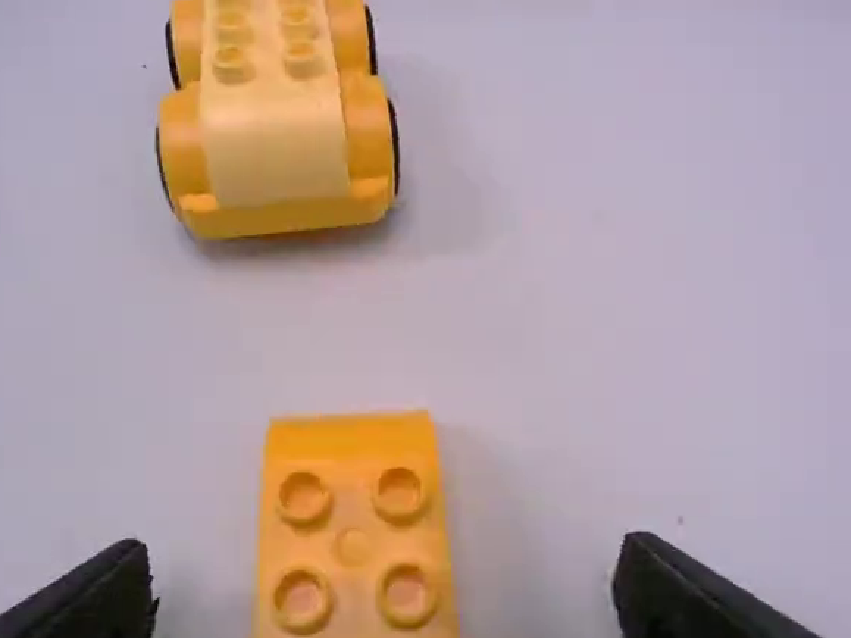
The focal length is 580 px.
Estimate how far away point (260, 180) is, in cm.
13.3
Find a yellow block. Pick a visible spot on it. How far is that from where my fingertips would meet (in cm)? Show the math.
Where the fingertips would meet: pixel (386, 569), depth ~ 9.5 cm
Yellow block: pixel (356, 624), depth ~ 8.8 cm
Ahead = object depth - fingertip depth = 8.8 - 9.5 = -0.7 cm
Right of the fingertips ~ -0.5 cm
Down from the fingertips ~ 0.6 cm
Straight-line distance = sqrt(ahead**2 + right**2 + down**2) = sqrt((-0.7)**2 + (-0.5)**2 + 0.6**2) = 1.0 cm
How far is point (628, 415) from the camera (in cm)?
13.1
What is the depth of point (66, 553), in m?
0.115
